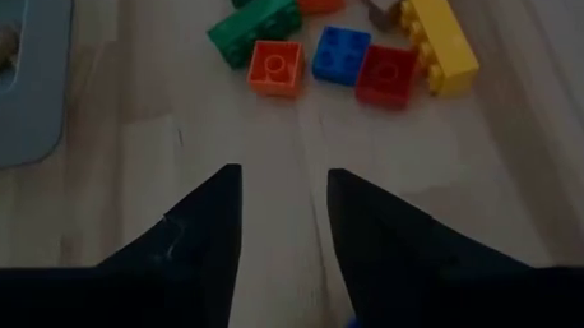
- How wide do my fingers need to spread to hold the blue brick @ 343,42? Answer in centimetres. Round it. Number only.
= 3
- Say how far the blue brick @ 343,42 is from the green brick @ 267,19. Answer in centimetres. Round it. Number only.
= 5
